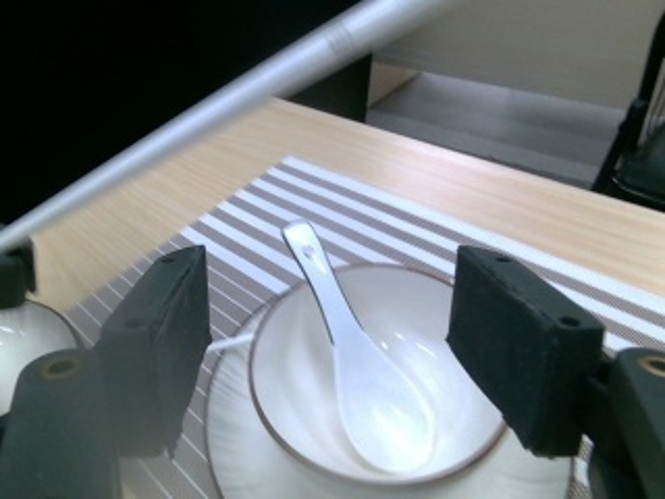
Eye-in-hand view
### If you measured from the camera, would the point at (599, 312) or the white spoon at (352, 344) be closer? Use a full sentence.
In the depth comparison of the point at (599, 312) and the white spoon at (352, 344), the closer one is the white spoon at (352, 344).

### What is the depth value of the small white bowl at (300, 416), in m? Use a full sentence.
From the viewpoint of this photo, the small white bowl at (300, 416) is 0.234 m away.

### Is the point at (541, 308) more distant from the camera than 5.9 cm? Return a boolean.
True

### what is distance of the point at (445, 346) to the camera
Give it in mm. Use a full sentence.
Along the camera's viewing axis, the point at (445, 346) is 236 mm out.

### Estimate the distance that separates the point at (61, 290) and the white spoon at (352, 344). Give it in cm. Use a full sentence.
distance from the point at (61, 290) to the white spoon at (352, 344) is roughly 25.9 cm

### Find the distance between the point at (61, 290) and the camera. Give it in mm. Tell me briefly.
The point at (61, 290) is at a depth of 349 mm.

